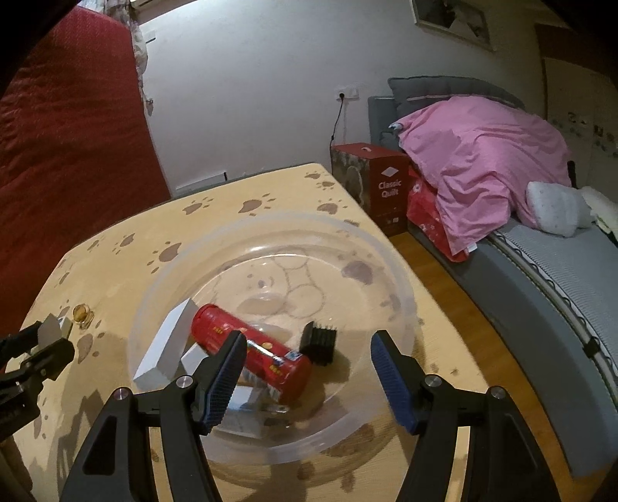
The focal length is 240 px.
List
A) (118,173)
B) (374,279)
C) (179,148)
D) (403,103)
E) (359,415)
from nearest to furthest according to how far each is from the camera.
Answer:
(359,415)
(374,279)
(118,173)
(403,103)
(179,148)

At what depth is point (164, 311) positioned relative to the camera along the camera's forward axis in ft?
0.67

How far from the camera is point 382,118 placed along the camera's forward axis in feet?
4.50

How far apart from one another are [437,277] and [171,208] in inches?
46.53

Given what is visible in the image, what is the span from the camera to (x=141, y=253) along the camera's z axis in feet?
1.01

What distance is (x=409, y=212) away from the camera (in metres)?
1.33

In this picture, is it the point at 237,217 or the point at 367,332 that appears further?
the point at 237,217

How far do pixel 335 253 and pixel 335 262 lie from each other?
1.2 cm

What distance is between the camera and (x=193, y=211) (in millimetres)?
380

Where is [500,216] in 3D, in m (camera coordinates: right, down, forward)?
(0.774, -0.231, 0.725)

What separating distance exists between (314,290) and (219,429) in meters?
0.14

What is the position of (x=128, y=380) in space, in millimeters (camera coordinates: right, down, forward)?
(-164, 97, 152)

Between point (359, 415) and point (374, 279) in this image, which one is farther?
point (374, 279)

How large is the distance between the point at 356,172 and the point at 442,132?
554 mm

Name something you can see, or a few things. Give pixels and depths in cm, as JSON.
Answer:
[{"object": "white charger", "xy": [241, 399], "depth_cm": 11.5}, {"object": "white box", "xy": [166, 356], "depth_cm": 12.5}, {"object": "pink quilt", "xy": [482, 154], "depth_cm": 70.3}, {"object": "red box", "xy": [382, 185], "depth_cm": 121.9}, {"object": "bowl", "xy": [398, 278], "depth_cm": 16.3}, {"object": "black block", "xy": [318, 341], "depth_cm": 13.9}]

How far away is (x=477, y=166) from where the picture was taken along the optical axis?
740mm

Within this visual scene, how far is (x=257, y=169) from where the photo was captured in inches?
61.04

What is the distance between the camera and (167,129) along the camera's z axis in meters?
1.20
